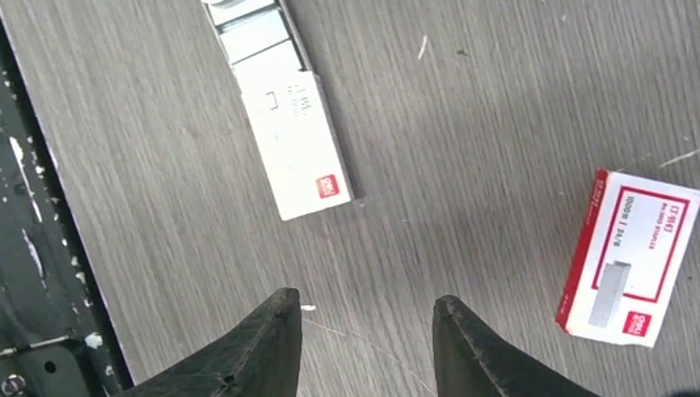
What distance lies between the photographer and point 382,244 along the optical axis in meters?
0.249

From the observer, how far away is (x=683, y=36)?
22.0 centimetres

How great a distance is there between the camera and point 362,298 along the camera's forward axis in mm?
253

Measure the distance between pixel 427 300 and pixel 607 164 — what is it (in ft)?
0.311

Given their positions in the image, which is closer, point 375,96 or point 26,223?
point 375,96

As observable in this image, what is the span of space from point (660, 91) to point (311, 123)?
14.0 centimetres

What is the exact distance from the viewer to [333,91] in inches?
9.61

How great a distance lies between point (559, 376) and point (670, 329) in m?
0.182

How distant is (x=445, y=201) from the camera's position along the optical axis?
0.795 ft

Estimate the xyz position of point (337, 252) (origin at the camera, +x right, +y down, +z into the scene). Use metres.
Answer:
(-0.005, 0.024, 0.252)

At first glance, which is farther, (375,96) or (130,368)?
(130,368)

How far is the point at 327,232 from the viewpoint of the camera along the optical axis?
0.252 meters

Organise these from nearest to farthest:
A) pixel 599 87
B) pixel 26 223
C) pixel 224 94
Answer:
pixel 599 87
pixel 224 94
pixel 26 223

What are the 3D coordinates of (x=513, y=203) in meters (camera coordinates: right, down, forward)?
(0.069, 0.002, 0.238)

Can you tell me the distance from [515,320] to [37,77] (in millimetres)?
240

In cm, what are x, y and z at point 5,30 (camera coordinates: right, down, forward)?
(-15.3, -7.4, 26.4)

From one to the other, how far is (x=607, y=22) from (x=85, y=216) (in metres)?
0.242

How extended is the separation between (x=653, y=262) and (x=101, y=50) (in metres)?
0.249

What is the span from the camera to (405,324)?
0.252m

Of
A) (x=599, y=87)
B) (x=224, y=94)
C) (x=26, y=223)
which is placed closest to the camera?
(x=599, y=87)

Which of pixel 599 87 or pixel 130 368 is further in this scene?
pixel 130 368

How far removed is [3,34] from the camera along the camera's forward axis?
26.7 cm

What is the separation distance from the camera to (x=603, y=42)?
0.738ft
